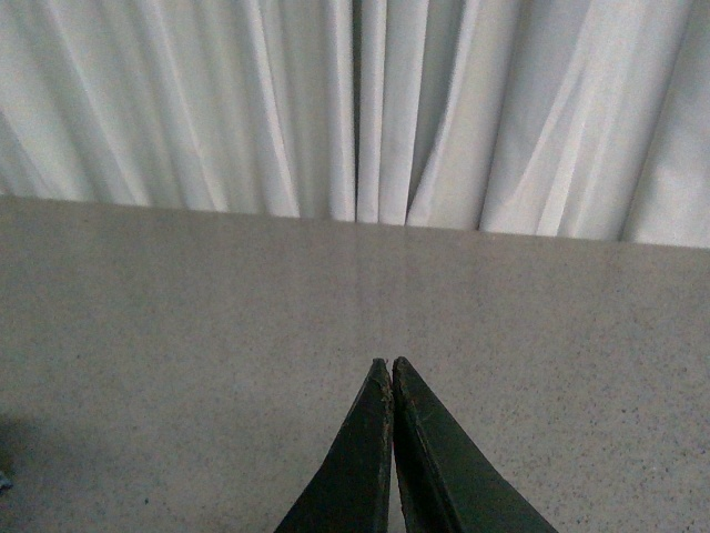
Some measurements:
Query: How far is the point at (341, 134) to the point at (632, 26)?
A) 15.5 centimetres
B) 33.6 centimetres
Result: B
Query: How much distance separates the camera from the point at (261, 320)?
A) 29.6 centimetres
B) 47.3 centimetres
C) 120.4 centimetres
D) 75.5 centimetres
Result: B
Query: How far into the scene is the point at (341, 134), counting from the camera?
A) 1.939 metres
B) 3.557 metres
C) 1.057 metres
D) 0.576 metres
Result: D
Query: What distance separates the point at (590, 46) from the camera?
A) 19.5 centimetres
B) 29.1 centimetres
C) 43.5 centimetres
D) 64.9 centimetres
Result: C
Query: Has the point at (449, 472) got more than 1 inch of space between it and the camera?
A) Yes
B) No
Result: A
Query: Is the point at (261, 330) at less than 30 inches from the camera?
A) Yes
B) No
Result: A
